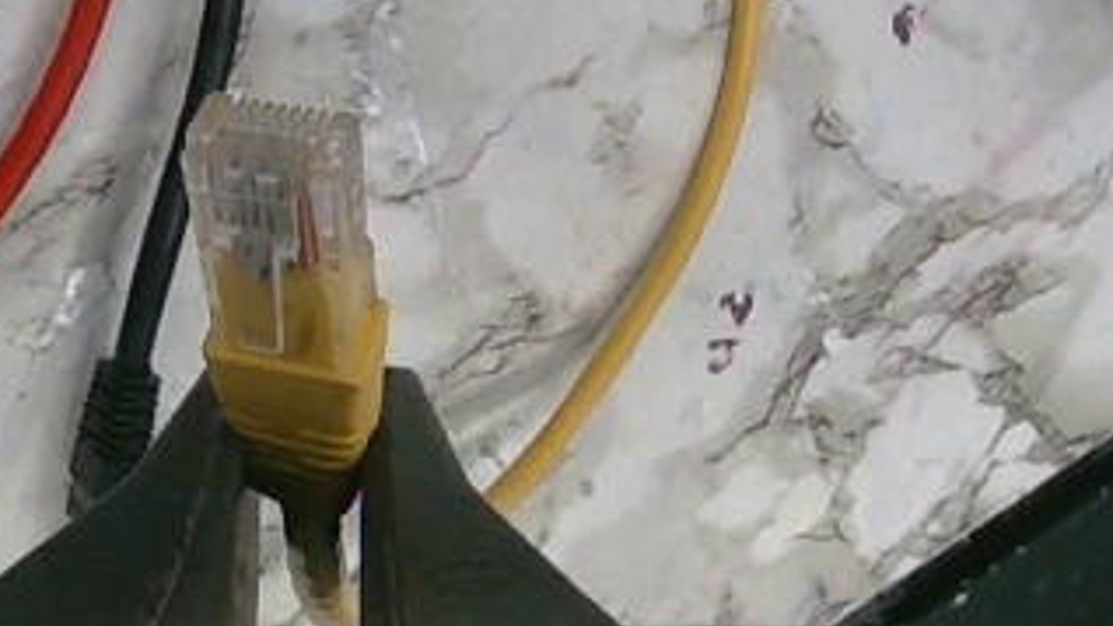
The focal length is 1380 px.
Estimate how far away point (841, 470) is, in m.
0.336
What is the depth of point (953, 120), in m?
0.337
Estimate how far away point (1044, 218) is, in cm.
36.0
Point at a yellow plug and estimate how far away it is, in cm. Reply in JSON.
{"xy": [278, 173], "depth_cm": 9.8}
